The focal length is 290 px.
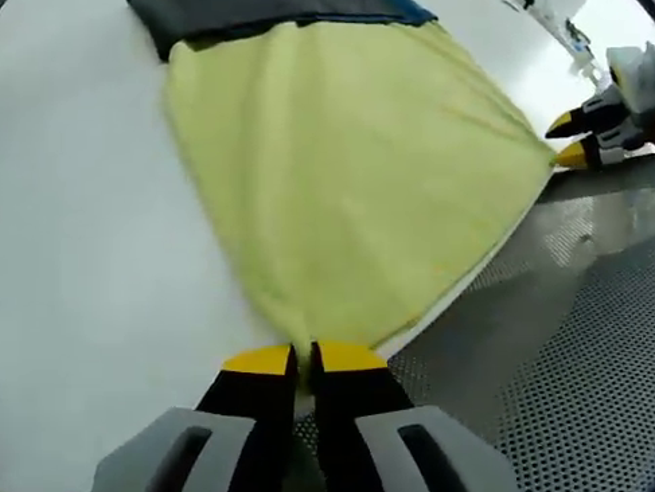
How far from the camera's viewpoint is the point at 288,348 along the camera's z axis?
0.11 meters

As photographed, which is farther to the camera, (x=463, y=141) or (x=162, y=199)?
(x=463, y=141)

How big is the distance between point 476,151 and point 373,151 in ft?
0.34

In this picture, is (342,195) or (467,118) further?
(467,118)

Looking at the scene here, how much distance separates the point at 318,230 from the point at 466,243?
0.327 ft

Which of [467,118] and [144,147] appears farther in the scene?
[467,118]

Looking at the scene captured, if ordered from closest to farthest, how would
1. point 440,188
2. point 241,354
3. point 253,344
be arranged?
1. point 241,354
2. point 253,344
3. point 440,188

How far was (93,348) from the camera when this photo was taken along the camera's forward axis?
9.7 centimetres

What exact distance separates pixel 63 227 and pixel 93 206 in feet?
0.08

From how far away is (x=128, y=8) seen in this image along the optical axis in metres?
0.16

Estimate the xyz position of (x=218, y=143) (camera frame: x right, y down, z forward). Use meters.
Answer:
(-0.060, -0.056, 0.143)

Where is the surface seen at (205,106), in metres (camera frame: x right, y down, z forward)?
(-0.074, -0.084, 0.148)

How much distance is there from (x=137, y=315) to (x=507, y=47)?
65.6cm

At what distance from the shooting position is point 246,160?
0.14 metres

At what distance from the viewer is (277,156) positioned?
0.15 meters

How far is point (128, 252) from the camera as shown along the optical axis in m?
0.12

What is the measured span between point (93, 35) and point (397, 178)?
308mm

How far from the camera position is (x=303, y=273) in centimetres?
13.7

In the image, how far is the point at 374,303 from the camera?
14.3cm

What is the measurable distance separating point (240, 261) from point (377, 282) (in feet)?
0.23

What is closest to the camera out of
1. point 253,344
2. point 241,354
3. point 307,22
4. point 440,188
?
point 241,354

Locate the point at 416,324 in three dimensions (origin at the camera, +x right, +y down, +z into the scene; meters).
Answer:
(0.048, 0.043, 0.147)

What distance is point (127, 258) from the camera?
4.53 inches
